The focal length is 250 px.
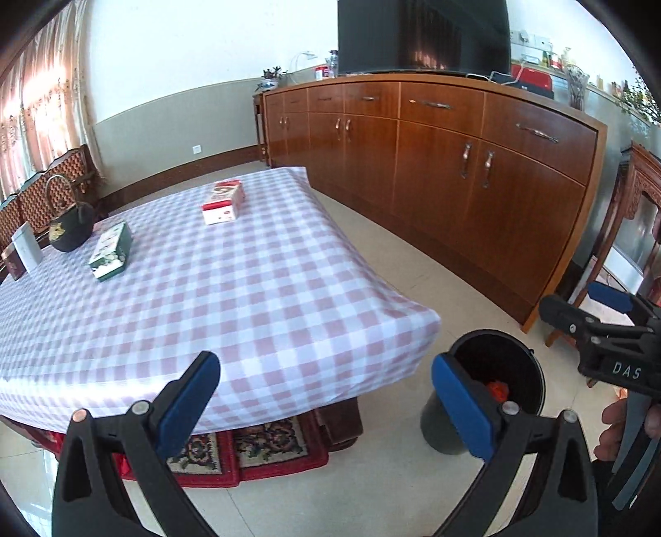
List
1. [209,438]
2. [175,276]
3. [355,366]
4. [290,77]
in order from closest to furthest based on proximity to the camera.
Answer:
1. [355,366]
2. [175,276]
3. [209,438]
4. [290,77]

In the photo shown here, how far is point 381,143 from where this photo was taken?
3.290 feet

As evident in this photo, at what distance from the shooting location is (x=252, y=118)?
2221 mm

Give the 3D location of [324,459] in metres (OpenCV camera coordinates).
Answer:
(0.002, 0.344, 0.403)

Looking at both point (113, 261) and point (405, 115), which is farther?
point (405, 115)

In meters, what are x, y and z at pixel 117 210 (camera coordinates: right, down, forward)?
(-2.117, -0.737, 1.891)

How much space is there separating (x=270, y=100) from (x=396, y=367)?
2218 millimetres

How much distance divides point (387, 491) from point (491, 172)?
3.104ft

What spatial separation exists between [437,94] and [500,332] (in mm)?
806

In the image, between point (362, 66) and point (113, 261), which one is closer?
point (113, 261)

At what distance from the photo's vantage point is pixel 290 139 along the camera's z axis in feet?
5.513

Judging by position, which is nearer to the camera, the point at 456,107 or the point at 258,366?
the point at 258,366

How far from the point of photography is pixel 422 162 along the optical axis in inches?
34.24

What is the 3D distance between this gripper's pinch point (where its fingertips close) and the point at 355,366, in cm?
9.8

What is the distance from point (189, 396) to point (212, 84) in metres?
2.838

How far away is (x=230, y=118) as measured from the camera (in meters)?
2.106

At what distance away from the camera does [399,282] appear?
93.8cm

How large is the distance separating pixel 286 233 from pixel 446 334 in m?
0.651

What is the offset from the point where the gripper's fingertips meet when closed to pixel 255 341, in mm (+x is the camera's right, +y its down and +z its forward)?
(-54, 14, 66)

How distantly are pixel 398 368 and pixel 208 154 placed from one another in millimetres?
2763

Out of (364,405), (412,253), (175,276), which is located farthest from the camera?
(412,253)

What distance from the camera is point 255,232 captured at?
334 mm

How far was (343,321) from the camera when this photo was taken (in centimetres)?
20.9

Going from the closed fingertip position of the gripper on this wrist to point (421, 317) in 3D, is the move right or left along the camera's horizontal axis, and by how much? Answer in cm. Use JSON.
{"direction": "right", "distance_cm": 9.0}

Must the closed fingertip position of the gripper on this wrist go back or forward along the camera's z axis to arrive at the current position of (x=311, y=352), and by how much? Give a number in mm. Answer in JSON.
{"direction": "forward", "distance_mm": 64}

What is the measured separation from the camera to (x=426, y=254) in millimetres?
1064

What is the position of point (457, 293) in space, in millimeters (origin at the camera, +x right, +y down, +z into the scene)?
(521, 43, 881)
